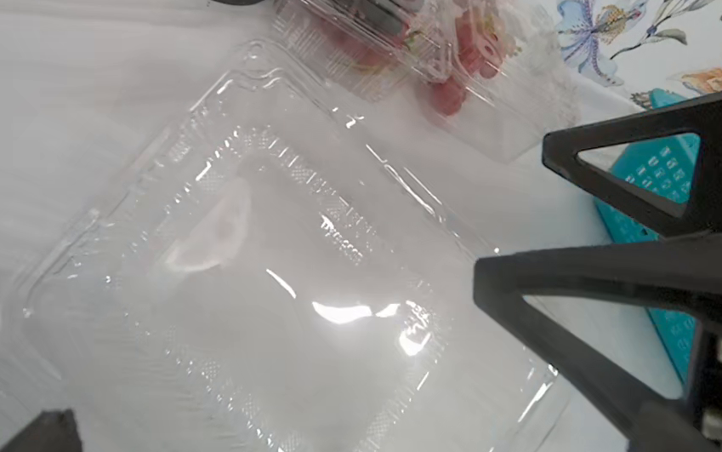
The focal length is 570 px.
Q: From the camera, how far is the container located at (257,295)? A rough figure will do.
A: 29 centimeters, roughly.
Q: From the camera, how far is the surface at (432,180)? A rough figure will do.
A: 42 centimeters, roughly.
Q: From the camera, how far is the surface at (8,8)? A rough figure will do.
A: 27 centimeters, roughly.
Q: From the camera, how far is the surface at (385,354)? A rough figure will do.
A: 32 centimeters, roughly.
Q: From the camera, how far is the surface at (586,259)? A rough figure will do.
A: 14 centimeters, roughly.
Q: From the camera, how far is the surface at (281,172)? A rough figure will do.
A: 33 centimeters, roughly.
